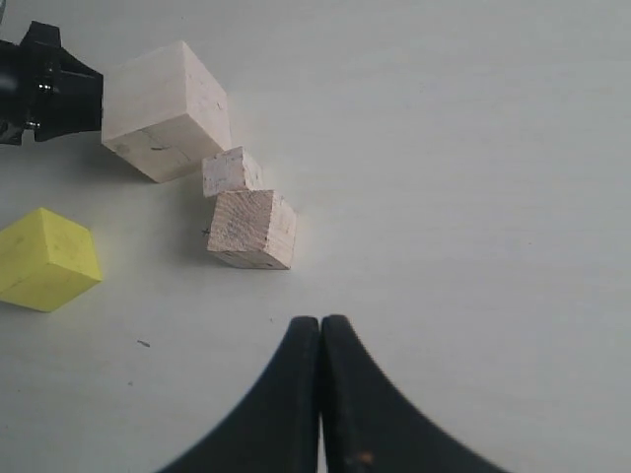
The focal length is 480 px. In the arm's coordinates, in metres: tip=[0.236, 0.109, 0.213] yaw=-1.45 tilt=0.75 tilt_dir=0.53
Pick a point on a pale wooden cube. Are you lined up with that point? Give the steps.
Pale wooden cube: pixel (165, 105)
Where the gripper would land, going straight down: (426, 370)
Offset right in the image ~ -0.186 m
Offset up in the image ~ 0.198 m
Image right, in the arm's axes = (cos(yaw), sin(yaw)) = (cos(-1.45), sin(-1.45)) = (0.121, -0.993)
Image up, in the arm's axes = (-sin(yaw), cos(yaw)) = (0.993, 0.121)
Move = offset right * image right + offset up * image up = -0.186 * (0.121, -0.993) + 0.198 * (0.993, 0.121) = (0.174, 0.209) m
New position = tip + move = (0.236, 0.109) + (0.174, 0.209) = (0.410, 0.318) m
Length of the move = sqrt(0.174**2 + 0.209**2) = 0.272 m
Lined up (within 0.02 m)? 0.272 >= 0.02, so no
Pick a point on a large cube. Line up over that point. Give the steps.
Large cube: pixel (49, 265)
Where the gripper would land, going straight down: (426, 370)
Offset right in the image ~ -0.292 m
Offset up in the image ~ 0.079 m
Image right, in the arm's axes = (cos(yaw), sin(yaw)) = (cos(-1.45), sin(-1.45)) = (0.121, -0.993)
Image up, in the arm's axes = (-sin(yaw), cos(yaw)) = (0.993, 0.121)
Move = offset right * image right + offset up * image up = -0.292 * (0.121, -0.993) + 0.079 * (0.993, 0.121) = (0.043, 0.300) m
New position = tip + move = (0.236, 0.109) + (0.043, 0.300) = (0.279, 0.409) m
Length of the move = sqrt(0.043**2 + 0.300**2) = 0.303 m
Lined up already (within 0.02 m)? 0.303 >= 0.02, so no
